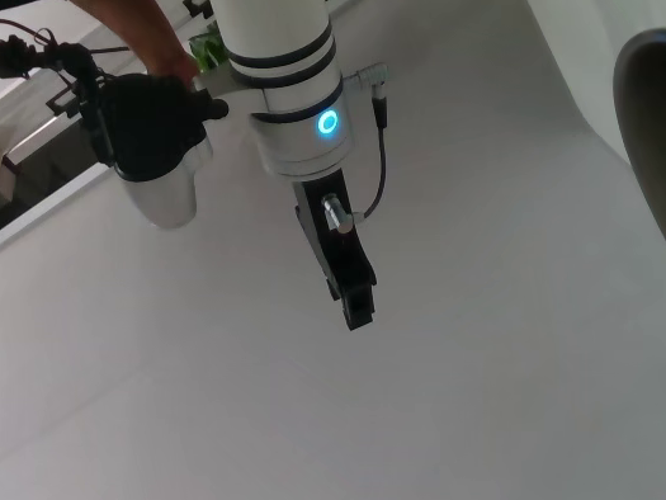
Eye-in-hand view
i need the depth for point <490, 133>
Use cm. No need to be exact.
82 cm
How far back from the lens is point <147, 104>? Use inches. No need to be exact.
21 in
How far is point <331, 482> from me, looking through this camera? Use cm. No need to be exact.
67 cm
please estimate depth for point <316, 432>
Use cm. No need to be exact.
71 cm
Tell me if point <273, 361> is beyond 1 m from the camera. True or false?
false
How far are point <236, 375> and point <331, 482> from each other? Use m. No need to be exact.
0.17 m
